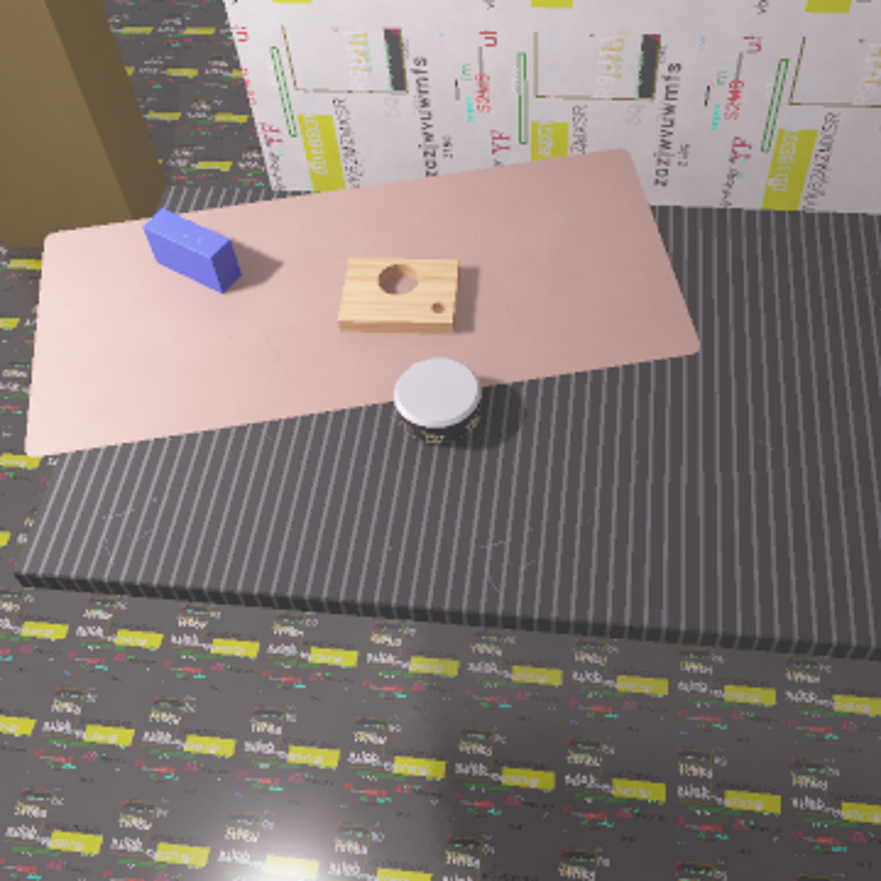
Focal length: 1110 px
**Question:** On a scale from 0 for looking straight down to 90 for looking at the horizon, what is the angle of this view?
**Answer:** about 35 deg

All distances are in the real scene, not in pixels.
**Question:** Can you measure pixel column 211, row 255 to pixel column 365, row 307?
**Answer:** about 171 mm

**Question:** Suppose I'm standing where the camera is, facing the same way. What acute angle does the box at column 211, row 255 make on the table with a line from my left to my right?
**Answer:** about 33 deg

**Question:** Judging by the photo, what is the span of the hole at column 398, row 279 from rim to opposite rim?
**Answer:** about 45 mm

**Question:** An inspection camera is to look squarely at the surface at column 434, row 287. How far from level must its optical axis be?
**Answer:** about 90 deg

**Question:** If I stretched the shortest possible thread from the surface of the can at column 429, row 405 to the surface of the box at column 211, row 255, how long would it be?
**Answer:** about 249 mm

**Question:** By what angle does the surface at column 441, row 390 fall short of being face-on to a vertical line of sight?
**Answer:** about 0 deg

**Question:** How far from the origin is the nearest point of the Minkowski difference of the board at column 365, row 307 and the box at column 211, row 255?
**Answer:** about 121 mm

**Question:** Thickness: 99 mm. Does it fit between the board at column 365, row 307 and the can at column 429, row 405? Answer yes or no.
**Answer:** no

